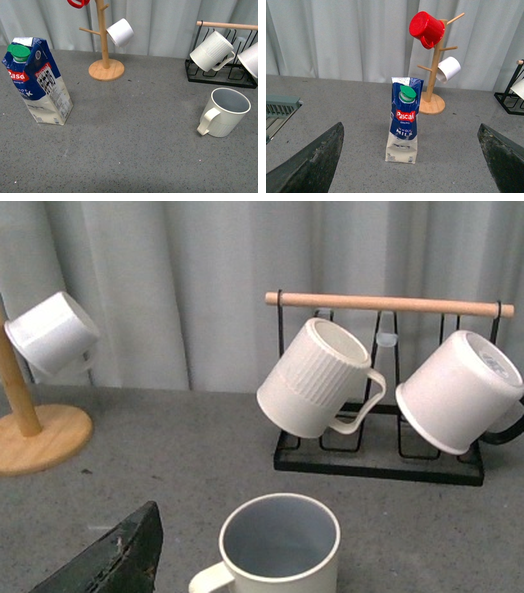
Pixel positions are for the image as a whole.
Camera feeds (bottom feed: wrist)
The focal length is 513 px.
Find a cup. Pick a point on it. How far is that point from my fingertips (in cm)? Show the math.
Where the fingertips would meet: at (359, 515), depth: about 10.0 cm
Cup: at (280, 580), depth: about 31.9 cm
Forward = object depth - fingertip depth = 31.9 - 10.0 = 21.9 cm
Right of the fingertips: about -3.2 cm
Down from the fingertips: about 9.0 cm
Straight-line distance = sqrt(forward^2 + right^2 + down^2) = sqrt(21.9^2 + (-3.2)^2 + 9.0^2) = 23.9 cm
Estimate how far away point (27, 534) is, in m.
0.477
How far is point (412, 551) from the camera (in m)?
0.461
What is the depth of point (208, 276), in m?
0.638
